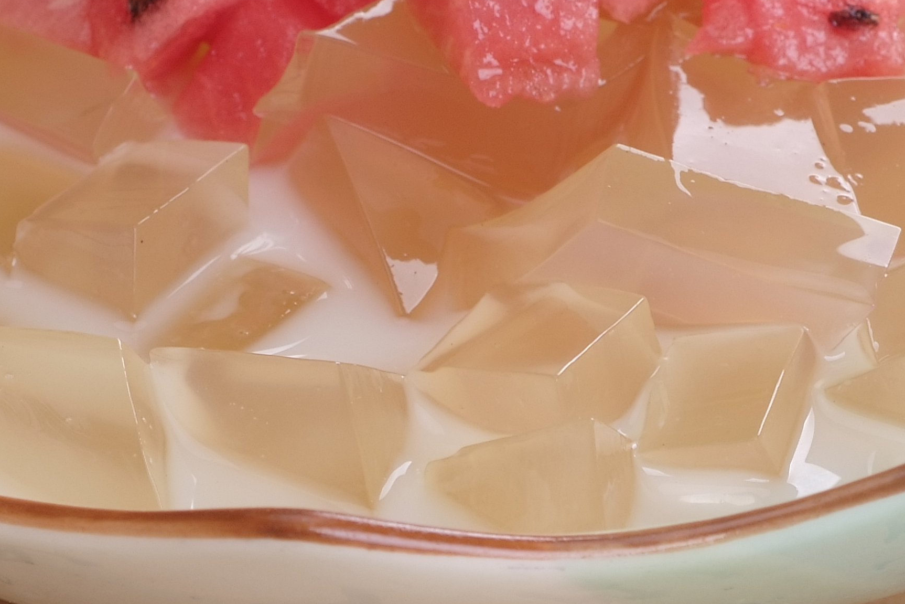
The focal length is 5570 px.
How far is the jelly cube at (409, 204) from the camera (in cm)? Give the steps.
Edge pixels: (297, 149), (439, 270)
Real size ≈ 2.1 cm
Size in the image = √((439 − 297)² + (270 − 149)²) = 187 px
Distance from the camera = focal length × real size / size in the image = 5570 × 2.1 / 187 = 62.6 cm
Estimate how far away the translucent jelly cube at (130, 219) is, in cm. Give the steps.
Edge pixels: (65, 290), (244, 145)
Real size ≈ 2.3 cm
Size in the image = √((244 − 65)² + (290 − 145)²) = 230 px
Distance from the camera = focal length × real size / size in the image = 5570 × 2.3 / 230 = 55.7 cm
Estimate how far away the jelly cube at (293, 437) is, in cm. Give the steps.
Edge pixels: (155, 378), (407, 434)
Real size ≈ 2.7 cm
Size in the image = √((407 − 155)² + (434 − 378)²) = 258 px
Distance from the camera = focal length × real size / size in the image = 5570 × 2.7 / 258 = 58.3 cm
